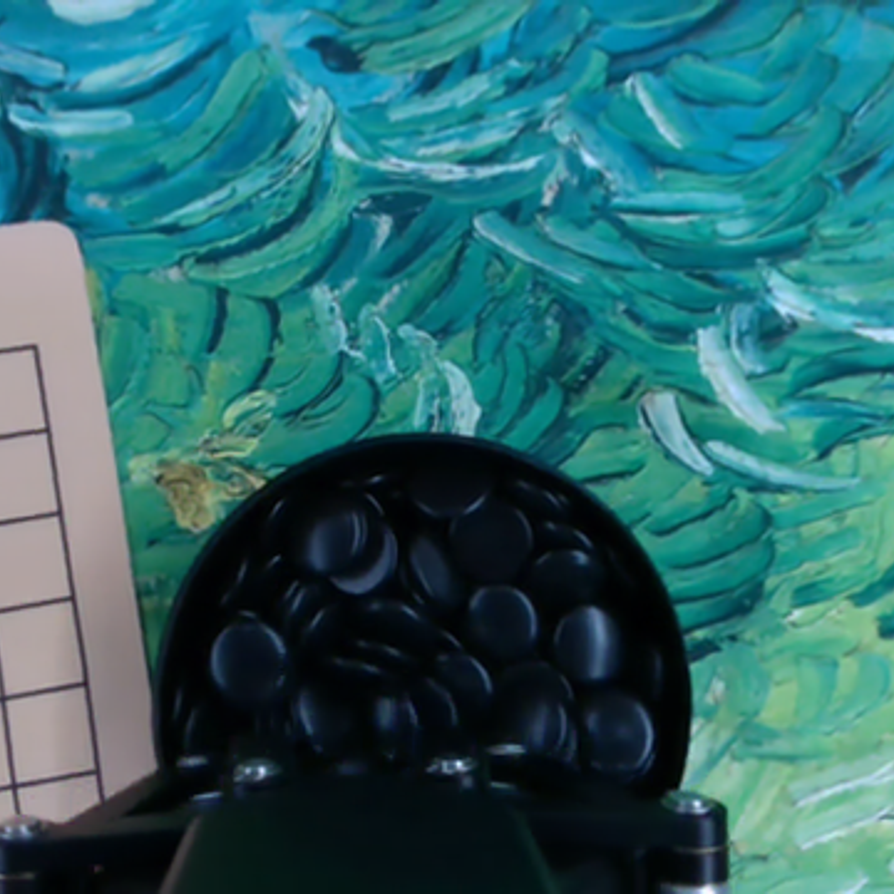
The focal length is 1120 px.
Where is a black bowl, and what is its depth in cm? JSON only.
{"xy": [420, 612], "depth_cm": 28.2}
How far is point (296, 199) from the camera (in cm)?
32.3
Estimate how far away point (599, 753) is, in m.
0.279
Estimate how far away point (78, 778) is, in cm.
31.2
